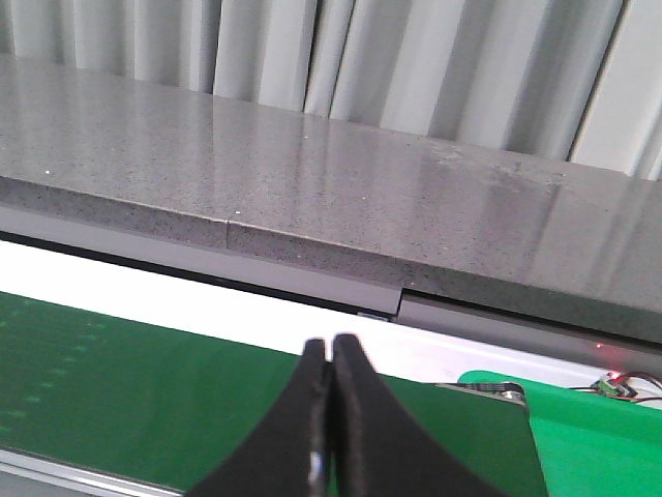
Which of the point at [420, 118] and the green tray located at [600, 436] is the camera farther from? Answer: The point at [420, 118], by depth.
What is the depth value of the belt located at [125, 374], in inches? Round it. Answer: Somewhere near 16 in.
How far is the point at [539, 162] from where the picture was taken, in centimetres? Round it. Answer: It's roughly 109 cm from the lens.
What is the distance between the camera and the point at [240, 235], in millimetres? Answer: The camera is 613 mm from the point at [240, 235].
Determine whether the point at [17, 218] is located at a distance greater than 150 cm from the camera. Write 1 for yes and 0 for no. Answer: 0
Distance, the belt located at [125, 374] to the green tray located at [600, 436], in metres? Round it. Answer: About 0.45 m.
